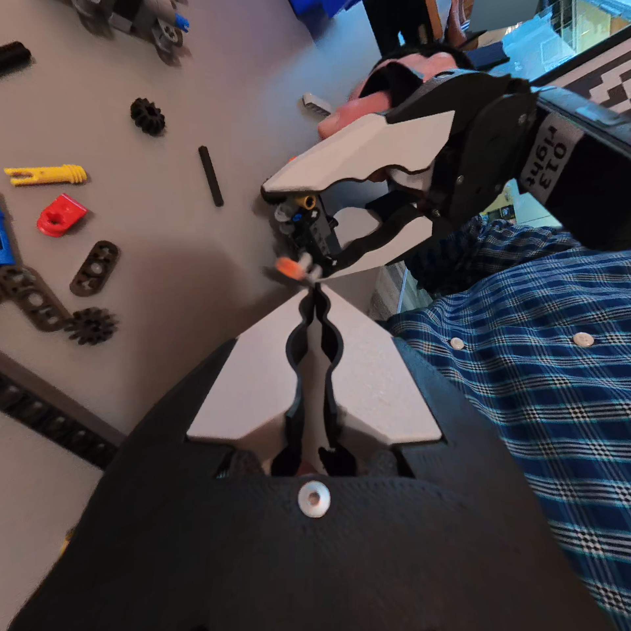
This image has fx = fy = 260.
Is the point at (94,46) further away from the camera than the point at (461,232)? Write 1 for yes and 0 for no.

0

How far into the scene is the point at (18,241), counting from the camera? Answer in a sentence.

The range from the camera to the point at (18,241) is 88 millimeters.

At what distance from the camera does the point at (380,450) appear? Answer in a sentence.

Along the camera's viewing axis, the point at (380,450) is 60 millimeters out.

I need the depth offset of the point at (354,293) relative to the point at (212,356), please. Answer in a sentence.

Behind the point at (212,356), at a greater camera distance, sits the point at (354,293), by 173 millimeters.

